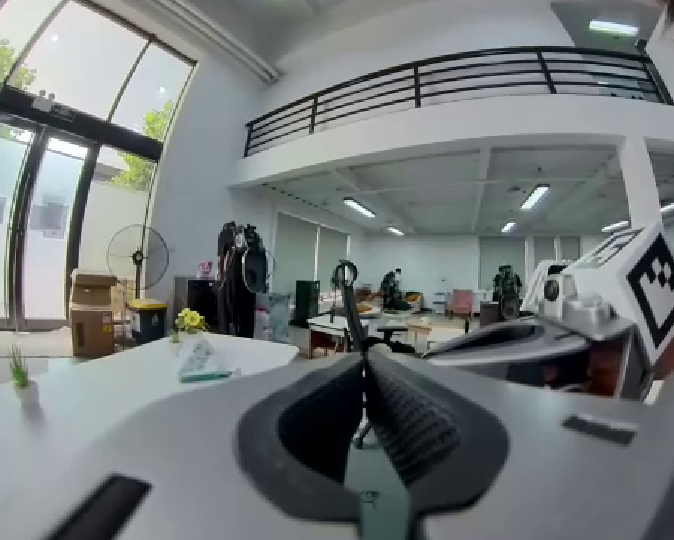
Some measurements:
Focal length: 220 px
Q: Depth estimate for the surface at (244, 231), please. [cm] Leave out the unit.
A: 233.5
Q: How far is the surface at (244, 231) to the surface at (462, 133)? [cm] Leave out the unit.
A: 240.7
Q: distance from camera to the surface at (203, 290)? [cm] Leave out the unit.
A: 271.4
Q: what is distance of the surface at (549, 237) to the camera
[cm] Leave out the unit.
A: 429.6
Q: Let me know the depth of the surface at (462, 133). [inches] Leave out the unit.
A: 65.4
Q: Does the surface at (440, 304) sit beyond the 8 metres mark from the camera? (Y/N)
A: N
